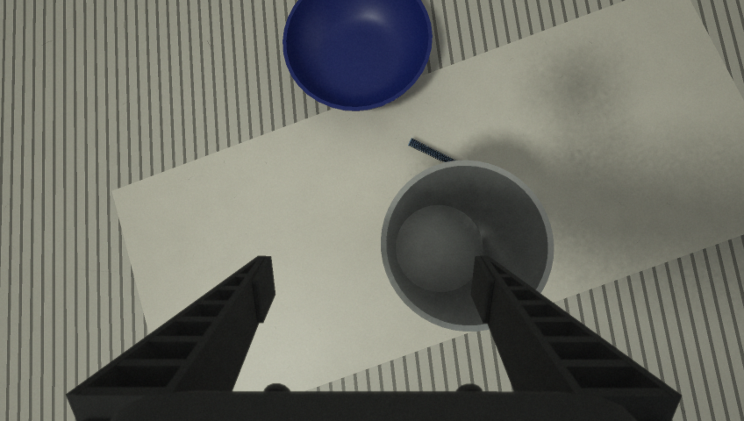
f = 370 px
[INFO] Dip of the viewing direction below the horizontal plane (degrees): 82°
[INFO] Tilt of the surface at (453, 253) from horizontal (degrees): 0°
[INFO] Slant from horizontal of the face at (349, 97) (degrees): 35°
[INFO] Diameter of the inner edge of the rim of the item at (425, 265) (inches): 3.2 in
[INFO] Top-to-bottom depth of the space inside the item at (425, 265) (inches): 4.5 in
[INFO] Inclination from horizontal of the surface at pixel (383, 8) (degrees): 44°
